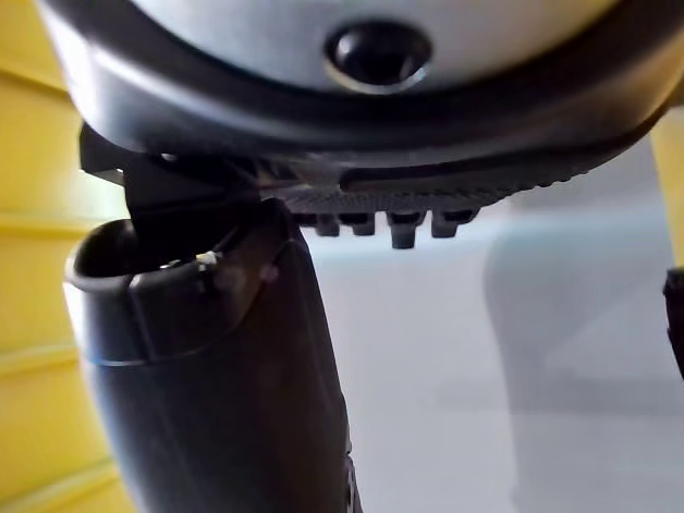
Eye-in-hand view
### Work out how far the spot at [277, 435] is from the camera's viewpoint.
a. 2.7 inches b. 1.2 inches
a

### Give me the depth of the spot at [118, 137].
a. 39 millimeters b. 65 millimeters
b

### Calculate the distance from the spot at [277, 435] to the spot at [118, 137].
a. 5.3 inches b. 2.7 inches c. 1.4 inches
b

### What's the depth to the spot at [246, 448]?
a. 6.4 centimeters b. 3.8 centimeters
a

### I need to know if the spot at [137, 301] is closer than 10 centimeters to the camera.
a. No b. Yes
b

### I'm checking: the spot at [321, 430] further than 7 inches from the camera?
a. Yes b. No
b

